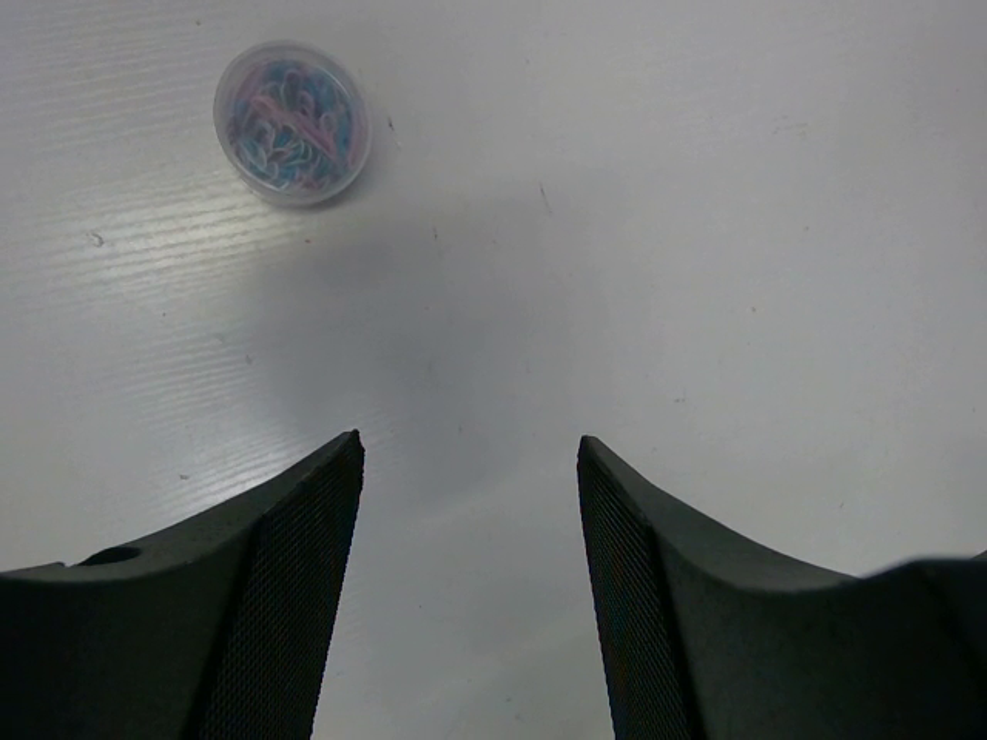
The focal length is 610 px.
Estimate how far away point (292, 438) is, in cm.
30.4
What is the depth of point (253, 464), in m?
0.300
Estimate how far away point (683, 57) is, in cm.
33.8
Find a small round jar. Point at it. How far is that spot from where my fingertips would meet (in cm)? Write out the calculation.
Where the fingertips would meet: pixel (467, 445), depth: about 14.9 cm
Small round jar: pixel (289, 111), depth: about 23.7 cm
Forward = object depth - fingertip depth = 23.7 - 14.9 = 8.8 cm
Right of the fingertips: about -7.4 cm
Down from the fingertips: about -12.1 cm
Distance = sqrt(forward^2 + right^2 + down^2) = sqrt(8.8^2 + (-7.4)^2 + (-12.1)^2) = 16.7 cm
